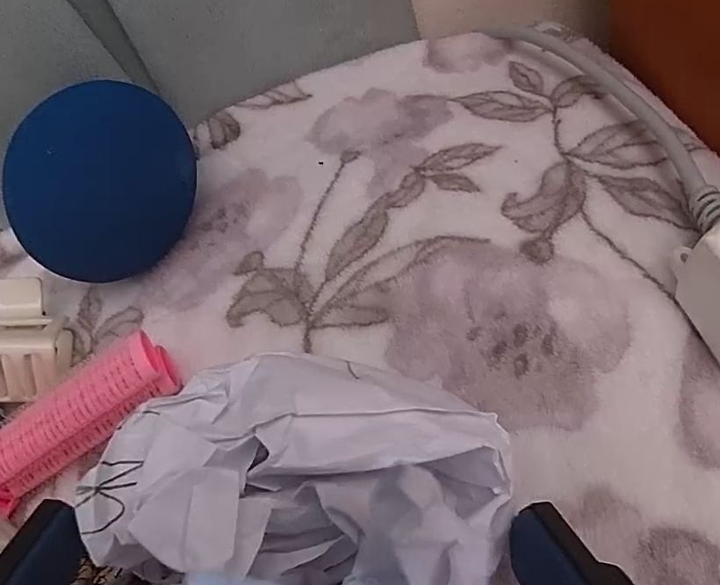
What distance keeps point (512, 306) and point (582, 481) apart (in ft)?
0.182

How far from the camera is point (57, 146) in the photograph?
0.174 metres

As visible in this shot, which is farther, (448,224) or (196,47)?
(196,47)

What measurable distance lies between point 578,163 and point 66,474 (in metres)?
0.215

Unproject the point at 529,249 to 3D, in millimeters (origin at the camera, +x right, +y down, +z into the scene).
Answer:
(54, -14, 165)

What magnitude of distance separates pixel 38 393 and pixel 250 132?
0.150 metres

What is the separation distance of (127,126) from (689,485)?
209 millimetres

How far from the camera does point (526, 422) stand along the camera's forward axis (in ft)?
0.443

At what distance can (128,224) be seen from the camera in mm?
187

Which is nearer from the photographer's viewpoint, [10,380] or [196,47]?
[10,380]

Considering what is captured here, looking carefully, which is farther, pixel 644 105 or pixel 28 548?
pixel 644 105

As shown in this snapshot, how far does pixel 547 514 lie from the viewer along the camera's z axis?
0.322 feet

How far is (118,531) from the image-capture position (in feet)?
0.320

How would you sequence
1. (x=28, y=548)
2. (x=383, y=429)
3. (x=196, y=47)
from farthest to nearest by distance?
(x=196, y=47), (x=383, y=429), (x=28, y=548)

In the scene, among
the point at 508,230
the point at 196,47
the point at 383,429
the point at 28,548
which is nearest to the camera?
the point at 28,548

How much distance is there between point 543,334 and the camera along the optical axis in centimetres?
14.8

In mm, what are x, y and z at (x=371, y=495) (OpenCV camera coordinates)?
(3, 39, 100)

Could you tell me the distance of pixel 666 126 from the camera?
156mm

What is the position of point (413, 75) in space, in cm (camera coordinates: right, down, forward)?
(2.6, -9.9, 23.4)

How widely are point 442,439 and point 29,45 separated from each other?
0.210 m

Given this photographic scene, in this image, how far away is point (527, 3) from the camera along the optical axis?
23.9 centimetres

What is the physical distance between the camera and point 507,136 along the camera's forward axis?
19.6 centimetres

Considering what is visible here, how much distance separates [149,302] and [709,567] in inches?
8.20
